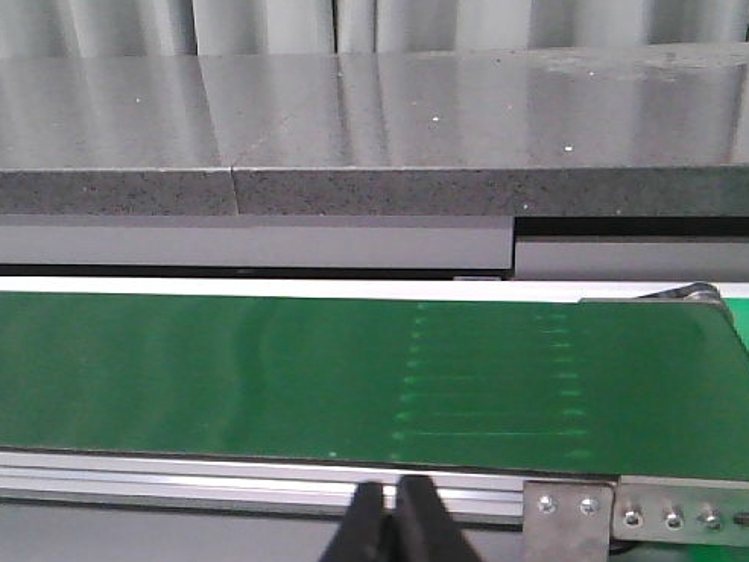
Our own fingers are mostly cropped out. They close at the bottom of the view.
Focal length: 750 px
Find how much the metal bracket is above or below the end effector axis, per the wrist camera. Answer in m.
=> 0.114 m down.
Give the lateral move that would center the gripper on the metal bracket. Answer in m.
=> 0.071 m to the right.
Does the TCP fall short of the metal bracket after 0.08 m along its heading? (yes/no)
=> Yes.
